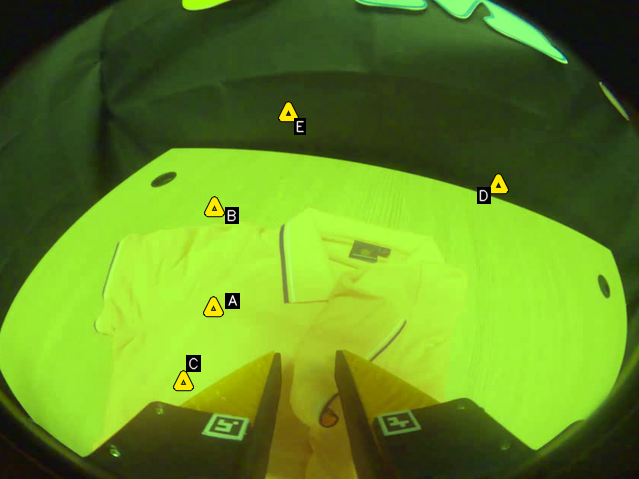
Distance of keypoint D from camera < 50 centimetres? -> yes
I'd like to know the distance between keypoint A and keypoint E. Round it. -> 41 centimetres
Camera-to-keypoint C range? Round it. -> 14 centimetres
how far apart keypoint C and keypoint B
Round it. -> 27 centimetres
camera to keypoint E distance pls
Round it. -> 41 centimetres
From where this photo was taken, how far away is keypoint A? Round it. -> 20 centimetres
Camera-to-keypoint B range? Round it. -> 33 centimetres
